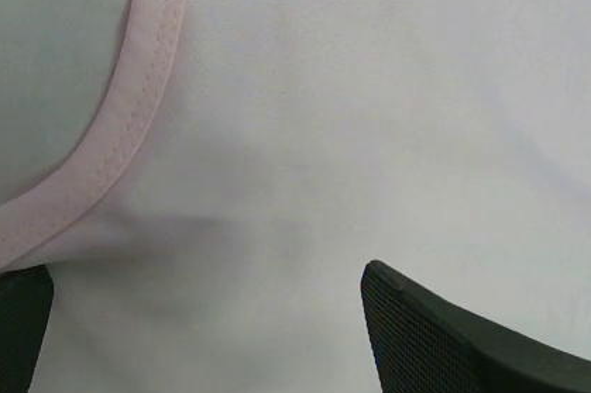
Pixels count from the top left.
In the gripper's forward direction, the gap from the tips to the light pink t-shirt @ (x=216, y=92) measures 0.05 meters.
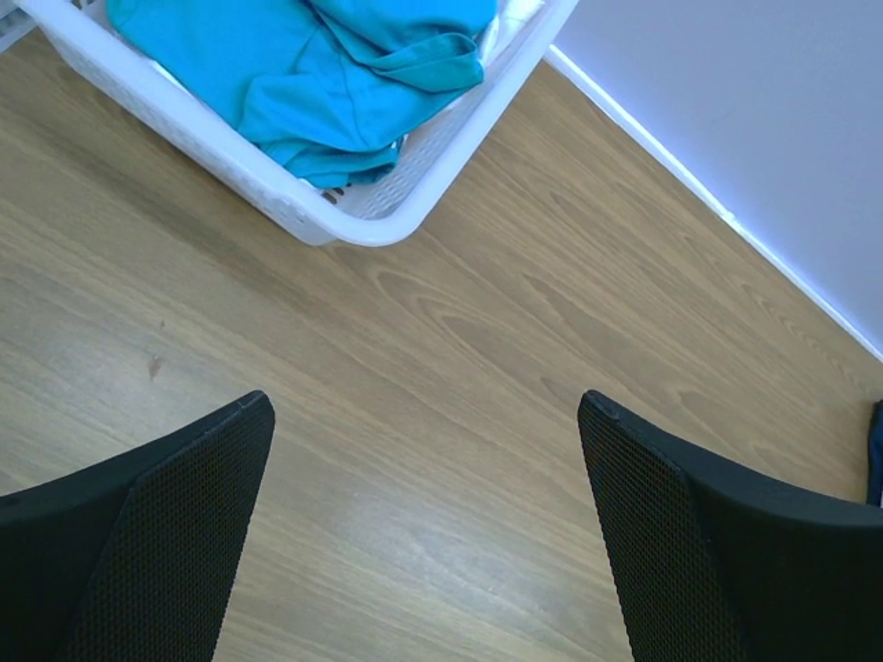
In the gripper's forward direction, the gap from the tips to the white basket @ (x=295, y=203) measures 0.13 meters.
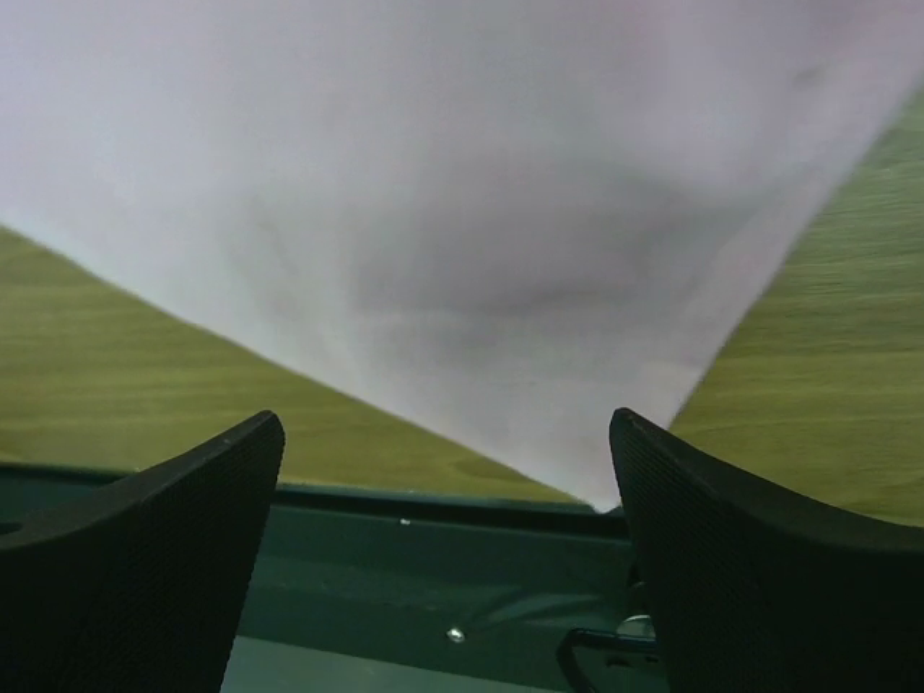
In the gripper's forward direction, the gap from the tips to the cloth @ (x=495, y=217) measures 0.05 meters.
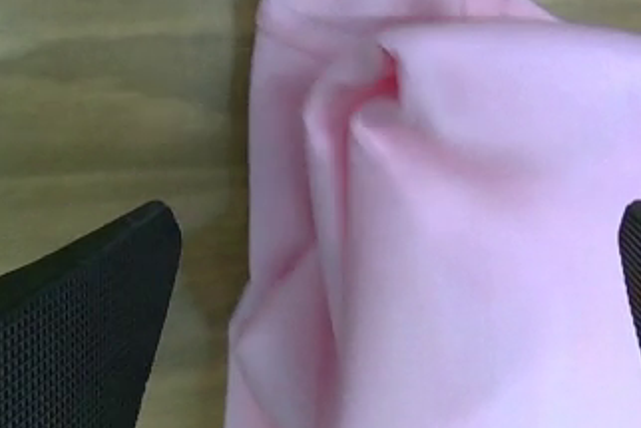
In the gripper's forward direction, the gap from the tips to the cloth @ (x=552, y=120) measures 0.05 meters.
